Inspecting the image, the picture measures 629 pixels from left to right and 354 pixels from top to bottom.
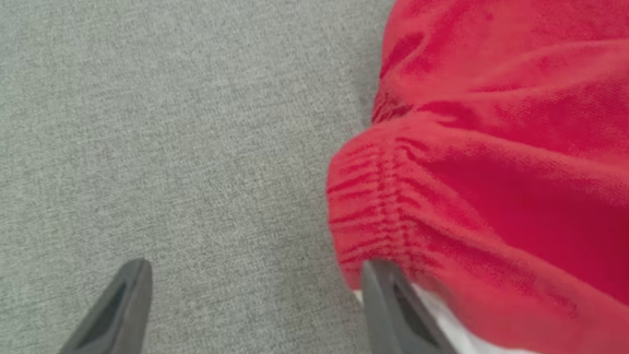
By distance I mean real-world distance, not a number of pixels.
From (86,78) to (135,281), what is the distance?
12.8cm

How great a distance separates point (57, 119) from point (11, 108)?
0.067ft

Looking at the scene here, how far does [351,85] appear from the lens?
0.196m

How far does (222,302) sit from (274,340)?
19 millimetres

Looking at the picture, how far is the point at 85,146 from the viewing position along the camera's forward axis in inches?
7.03

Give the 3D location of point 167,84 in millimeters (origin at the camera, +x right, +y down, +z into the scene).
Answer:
(-54, -34, 195)

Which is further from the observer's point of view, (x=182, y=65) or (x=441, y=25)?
(x=182, y=65)

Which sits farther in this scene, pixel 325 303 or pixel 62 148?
pixel 62 148

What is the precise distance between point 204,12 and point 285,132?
2.80 inches

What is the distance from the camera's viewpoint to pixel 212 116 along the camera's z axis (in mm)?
186

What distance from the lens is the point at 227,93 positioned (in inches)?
7.57

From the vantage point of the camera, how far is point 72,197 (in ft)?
0.548

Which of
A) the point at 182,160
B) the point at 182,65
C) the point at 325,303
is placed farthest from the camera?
the point at 182,65

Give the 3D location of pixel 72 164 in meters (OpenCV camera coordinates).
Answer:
(-0.082, -0.004, 0.174)

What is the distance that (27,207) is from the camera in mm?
165

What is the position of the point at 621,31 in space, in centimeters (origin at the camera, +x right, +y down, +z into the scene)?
(8.8, -4.2, 16.8)

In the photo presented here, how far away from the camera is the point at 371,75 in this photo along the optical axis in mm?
199

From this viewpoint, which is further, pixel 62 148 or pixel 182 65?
pixel 182 65

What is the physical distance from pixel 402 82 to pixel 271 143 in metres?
0.046

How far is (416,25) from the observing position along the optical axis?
0.542 feet

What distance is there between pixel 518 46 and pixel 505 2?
0.014 m

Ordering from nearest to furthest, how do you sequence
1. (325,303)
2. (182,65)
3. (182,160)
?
(325,303), (182,160), (182,65)

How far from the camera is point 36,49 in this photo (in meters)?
0.207
